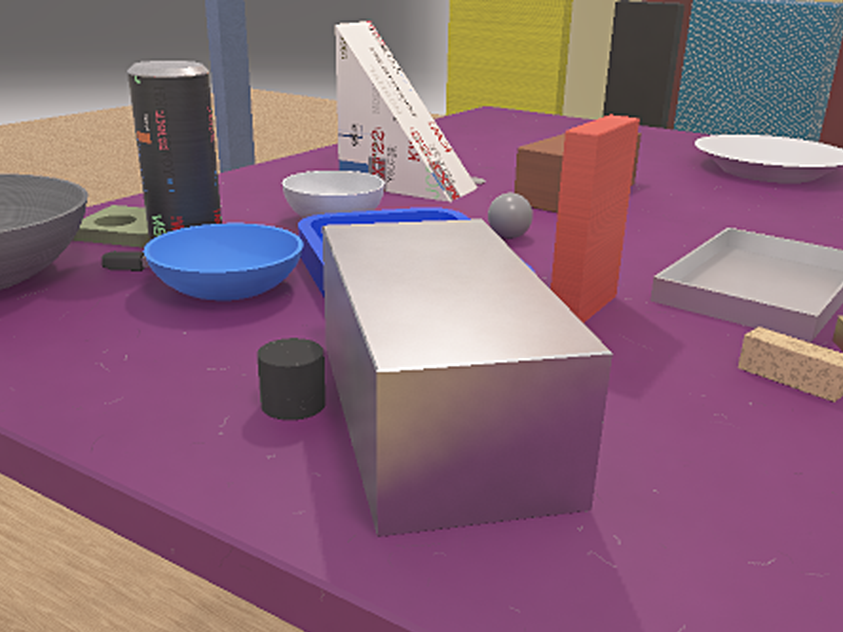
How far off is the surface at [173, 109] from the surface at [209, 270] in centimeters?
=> 10.9 cm
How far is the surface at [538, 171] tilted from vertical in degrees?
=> 0°
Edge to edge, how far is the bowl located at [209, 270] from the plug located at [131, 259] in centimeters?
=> 1.8 cm
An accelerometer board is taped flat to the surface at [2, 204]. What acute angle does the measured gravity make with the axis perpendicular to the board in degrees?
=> 59°
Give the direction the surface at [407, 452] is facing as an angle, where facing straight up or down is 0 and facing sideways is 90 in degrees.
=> 90°
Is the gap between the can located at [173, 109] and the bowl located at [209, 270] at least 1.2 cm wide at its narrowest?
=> no
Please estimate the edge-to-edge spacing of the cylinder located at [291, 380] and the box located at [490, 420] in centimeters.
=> 0.7 cm
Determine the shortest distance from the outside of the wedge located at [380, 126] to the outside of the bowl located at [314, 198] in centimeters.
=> 7.6 cm
